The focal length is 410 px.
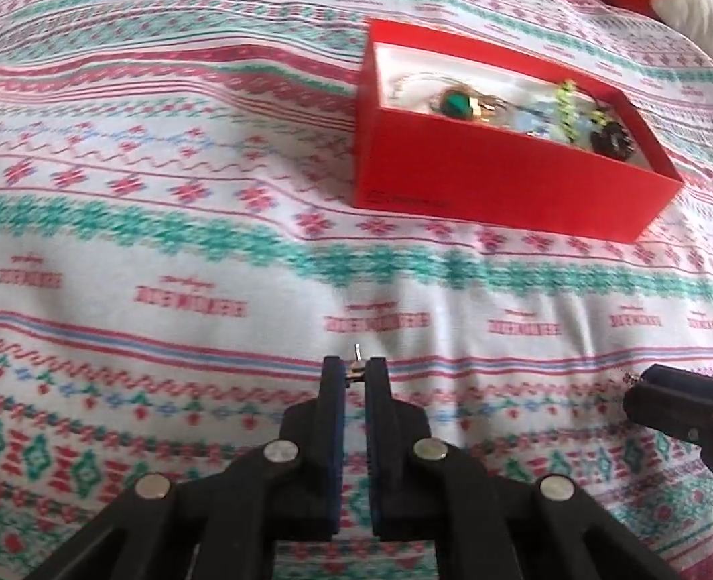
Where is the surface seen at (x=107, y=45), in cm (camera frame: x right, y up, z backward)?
(-17.8, 17.1, -21.6)

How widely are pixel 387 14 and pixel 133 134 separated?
0.804 ft

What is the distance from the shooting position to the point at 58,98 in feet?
0.576

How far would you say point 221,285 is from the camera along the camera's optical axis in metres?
0.142

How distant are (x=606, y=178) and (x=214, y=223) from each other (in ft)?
0.593

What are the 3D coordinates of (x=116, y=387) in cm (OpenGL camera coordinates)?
(-8.1, -3.4, -12.0)

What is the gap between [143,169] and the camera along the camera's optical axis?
0.158 m

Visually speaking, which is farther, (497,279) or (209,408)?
(497,279)

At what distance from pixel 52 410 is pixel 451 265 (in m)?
0.169

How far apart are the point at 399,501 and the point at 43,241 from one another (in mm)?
153

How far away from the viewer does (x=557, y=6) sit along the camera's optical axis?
365 mm

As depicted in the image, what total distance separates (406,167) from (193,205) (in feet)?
0.295

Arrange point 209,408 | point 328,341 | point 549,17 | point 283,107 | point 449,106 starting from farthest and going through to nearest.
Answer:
point 549,17 > point 283,107 > point 449,106 > point 328,341 > point 209,408

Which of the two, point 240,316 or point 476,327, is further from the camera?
point 476,327

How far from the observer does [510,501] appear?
6.9 cm

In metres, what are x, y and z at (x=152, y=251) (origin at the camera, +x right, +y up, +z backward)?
(-0.075, 0.014, -0.139)

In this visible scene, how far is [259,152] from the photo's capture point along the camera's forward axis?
178 mm

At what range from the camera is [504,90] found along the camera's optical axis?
20.7 centimetres

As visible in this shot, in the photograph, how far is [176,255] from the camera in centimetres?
14.1

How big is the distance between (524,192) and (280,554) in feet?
0.585

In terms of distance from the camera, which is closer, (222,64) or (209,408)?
(209,408)

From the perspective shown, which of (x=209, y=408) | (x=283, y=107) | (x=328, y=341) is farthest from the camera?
(x=283, y=107)

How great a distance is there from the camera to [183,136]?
0.564 feet
